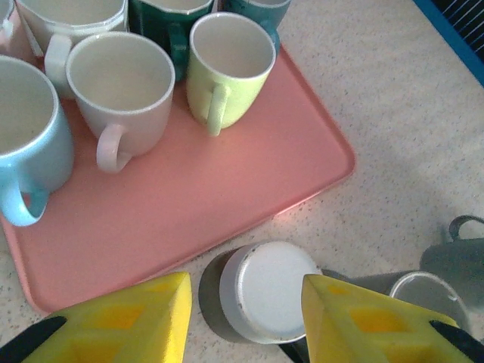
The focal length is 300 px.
If I tell you to grab whichever is farther left in the image, which do you take, the yellow mug near [232, 52] or the handle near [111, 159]?
(A) the yellow mug
(B) the handle

(B) the handle

Suppose a hand presses on the camera-view right side of the handle and shoves it sideways; will the handle go away from the gripper or toward the gripper?
(A) toward the gripper
(B) away from the gripper

(B) away from the gripper

Which side border of the image, right or left, has more space between it and the tray near [110, 232]?
(A) right
(B) left

(A) right

If the photo were flipped upside down, which of the handle or the dark green mug near [165, 22] would end up nearer the bottom edge?
(A) the dark green mug
(B) the handle

(A) the dark green mug

If you swept your eyes down from the top edge of the picture, which of the handle or the dark green mug near [165, 22] would you come to first?
(A) the handle
(B) the dark green mug

(B) the dark green mug

